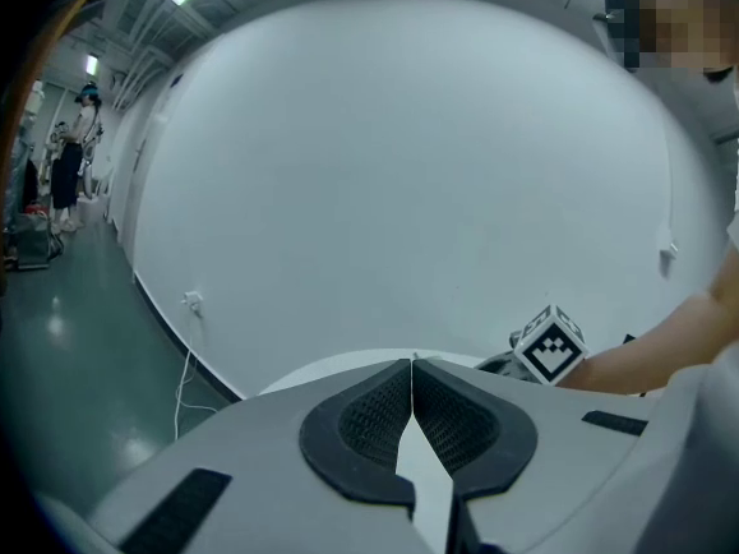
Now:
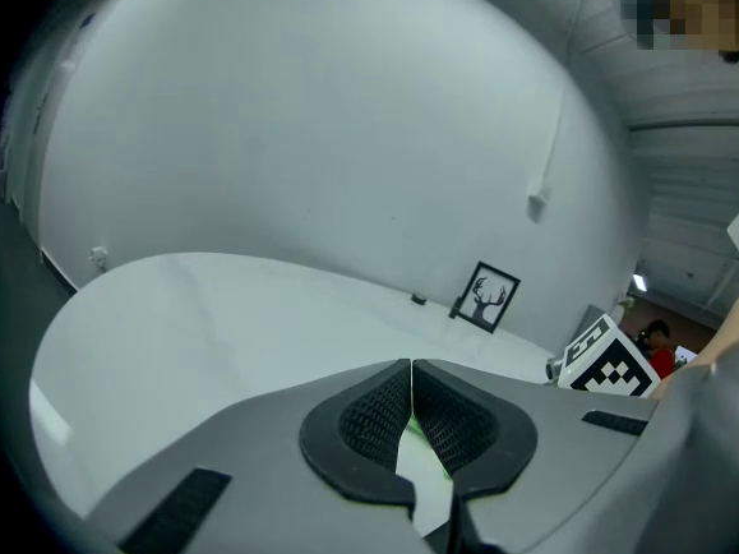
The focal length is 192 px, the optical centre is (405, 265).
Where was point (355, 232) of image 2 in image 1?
[509, 313]
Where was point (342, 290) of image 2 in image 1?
hidden
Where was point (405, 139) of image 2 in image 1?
[556, 206]
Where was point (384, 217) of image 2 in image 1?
[539, 294]
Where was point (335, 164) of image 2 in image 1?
[489, 237]
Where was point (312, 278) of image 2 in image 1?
hidden
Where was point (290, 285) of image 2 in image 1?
hidden
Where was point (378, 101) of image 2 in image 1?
[524, 164]
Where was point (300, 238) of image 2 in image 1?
[449, 319]
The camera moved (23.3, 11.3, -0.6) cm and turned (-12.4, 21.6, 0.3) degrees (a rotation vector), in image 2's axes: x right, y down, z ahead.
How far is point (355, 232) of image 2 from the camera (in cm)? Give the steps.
Same point in image 1: (509, 313)
Lens distortion: too large to triangulate
Depth by eye ≈ 56.5 cm
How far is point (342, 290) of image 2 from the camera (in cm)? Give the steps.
Same point in image 1: hidden, so can't triangulate
Depth by eye ≈ 46.5 cm
